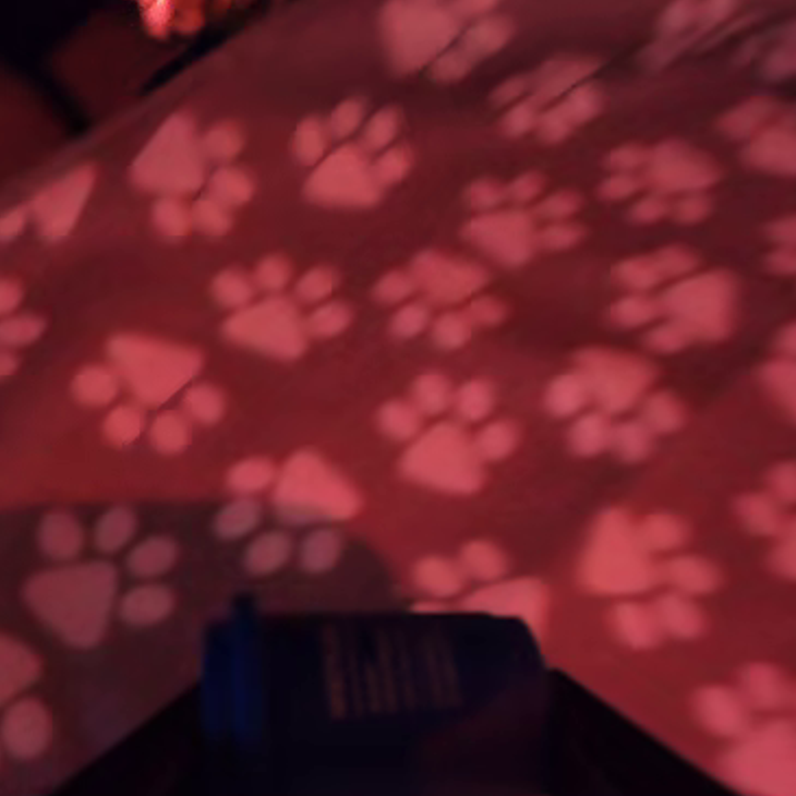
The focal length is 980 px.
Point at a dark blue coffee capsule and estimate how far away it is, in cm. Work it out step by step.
Pixel: (363, 729)
Edge pixels: (203, 734), (539, 750)
Size in pixels = √((539 - 203)² + (750 - 734)²) = 336 px
Actual size ≈ 4.0 cm
Depth = focal length · actual size / size in pixels = 980 · 4.0 / 336 = 11.7 cm
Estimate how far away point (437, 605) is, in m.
0.22
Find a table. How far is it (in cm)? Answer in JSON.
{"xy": [552, 350], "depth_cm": 25.0}
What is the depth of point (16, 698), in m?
0.20
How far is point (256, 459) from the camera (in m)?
0.23
